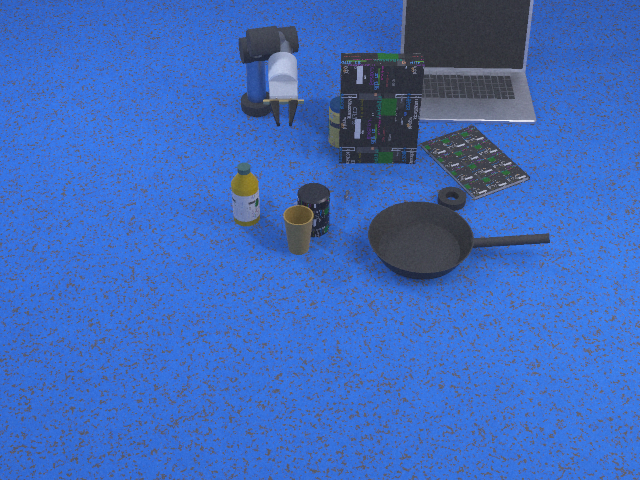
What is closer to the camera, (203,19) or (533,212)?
(533,212)

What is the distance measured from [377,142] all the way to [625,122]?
0.70 metres

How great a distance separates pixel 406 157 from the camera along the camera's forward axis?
2462 millimetres

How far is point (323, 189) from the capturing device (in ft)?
7.31

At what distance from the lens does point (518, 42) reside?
8.946 feet

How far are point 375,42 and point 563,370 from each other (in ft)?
4.24

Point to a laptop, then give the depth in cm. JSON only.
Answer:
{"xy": [471, 59], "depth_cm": 275.2}

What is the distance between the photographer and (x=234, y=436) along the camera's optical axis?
6.107 feet

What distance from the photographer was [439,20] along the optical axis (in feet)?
8.86

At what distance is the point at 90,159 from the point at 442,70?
1.01m

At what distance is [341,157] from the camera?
8.075ft

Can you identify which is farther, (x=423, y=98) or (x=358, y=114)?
(x=423, y=98)

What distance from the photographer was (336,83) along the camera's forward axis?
273.9 cm

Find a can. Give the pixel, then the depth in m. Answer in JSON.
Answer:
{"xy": [317, 205], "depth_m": 2.202}

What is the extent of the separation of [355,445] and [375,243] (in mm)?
543

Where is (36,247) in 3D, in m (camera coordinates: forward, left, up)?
(2.241, 0.651, -0.017)

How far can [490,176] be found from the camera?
2423 millimetres

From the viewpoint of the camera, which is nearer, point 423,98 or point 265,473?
point 265,473

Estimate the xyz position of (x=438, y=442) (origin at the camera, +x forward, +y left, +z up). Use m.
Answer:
(1.854, -0.225, -0.385)
